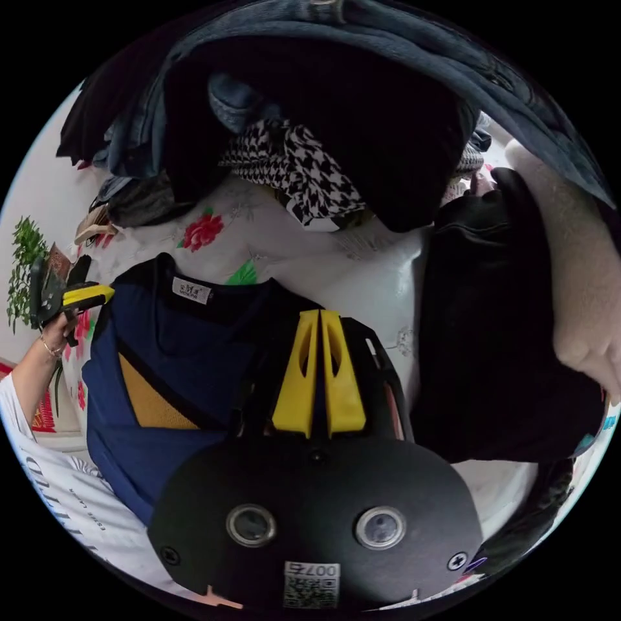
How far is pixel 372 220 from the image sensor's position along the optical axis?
246 mm

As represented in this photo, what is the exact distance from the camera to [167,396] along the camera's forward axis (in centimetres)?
20.6

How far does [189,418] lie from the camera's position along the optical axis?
195 millimetres

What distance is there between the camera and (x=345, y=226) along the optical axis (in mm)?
241
